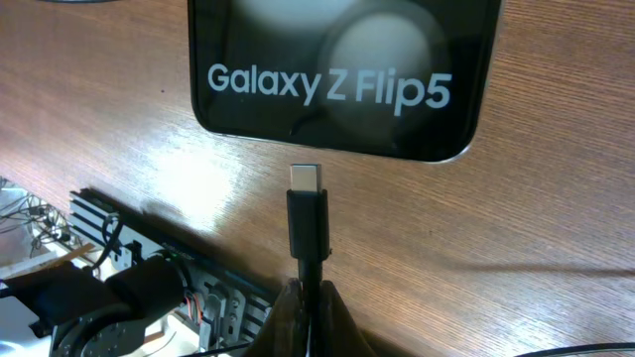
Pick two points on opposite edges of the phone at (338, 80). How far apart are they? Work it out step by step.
Physical size ~ 6.8 cm
Opposite edges: (191, 80), (485, 80)
Size in the image = 485 - 191 = 294 px
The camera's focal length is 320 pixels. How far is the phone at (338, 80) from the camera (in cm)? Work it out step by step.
Distance from the camera = focal length * physical size / size in the image = 320 * 6.8 / 294 = 7.4 cm
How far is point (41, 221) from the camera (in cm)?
187.4
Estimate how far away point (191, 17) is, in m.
0.079
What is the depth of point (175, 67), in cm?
33.7
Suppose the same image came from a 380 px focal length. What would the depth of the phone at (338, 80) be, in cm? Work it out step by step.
Distance from the camera = focal length * physical size / size in the image = 380 * 6.8 / 294 = 8.8 cm
